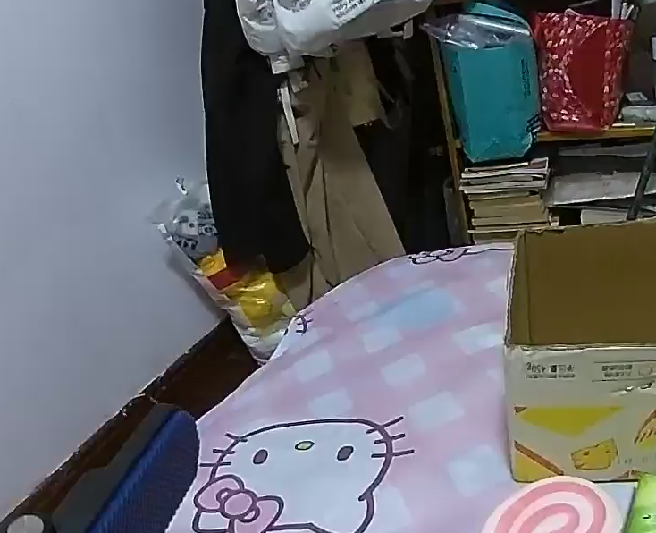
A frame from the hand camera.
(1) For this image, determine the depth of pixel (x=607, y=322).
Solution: around 38.6cm
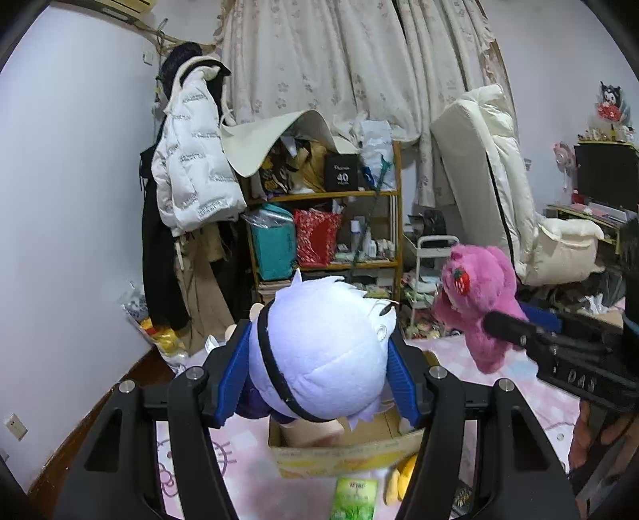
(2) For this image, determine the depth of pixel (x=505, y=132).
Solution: around 55.4cm
